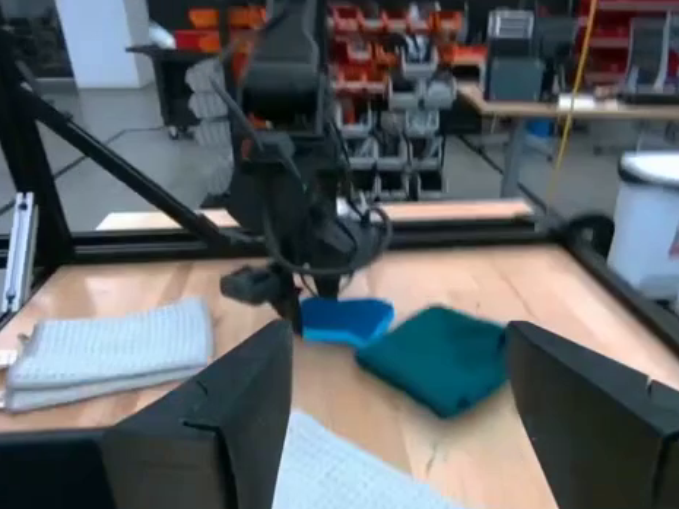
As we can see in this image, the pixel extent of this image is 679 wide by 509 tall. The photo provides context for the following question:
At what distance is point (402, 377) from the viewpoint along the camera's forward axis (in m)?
0.43

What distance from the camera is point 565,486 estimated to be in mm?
80

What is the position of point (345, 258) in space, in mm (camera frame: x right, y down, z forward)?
(6, 4, 437)

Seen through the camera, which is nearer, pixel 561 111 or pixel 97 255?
pixel 97 255

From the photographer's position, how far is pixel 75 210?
298.0 cm

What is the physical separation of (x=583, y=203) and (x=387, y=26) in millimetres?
1865

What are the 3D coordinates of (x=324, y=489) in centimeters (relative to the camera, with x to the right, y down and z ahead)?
(-1.0, 16.4, 32.7)

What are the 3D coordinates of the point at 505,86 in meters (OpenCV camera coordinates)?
(0.767, -0.772, 2.137)

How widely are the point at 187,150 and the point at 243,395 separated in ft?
13.67

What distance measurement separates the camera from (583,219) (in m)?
0.69

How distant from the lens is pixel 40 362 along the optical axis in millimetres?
442

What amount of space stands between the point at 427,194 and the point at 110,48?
4.36 m

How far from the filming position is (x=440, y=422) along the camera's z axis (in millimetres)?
403

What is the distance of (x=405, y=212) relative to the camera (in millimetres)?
803

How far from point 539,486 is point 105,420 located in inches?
14.17

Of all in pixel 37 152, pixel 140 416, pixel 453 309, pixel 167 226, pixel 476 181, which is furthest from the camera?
pixel 476 181

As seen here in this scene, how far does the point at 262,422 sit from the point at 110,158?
0.61 metres

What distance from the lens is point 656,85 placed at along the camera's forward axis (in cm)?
362.4

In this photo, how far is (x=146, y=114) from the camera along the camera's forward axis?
184.36 inches

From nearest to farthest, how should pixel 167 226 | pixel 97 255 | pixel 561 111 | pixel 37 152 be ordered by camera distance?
pixel 37 152
pixel 97 255
pixel 167 226
pixel 561 111

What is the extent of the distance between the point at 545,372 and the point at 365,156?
2.23m

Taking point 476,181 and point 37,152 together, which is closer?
point 37,152

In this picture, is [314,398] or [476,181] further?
[476,181]
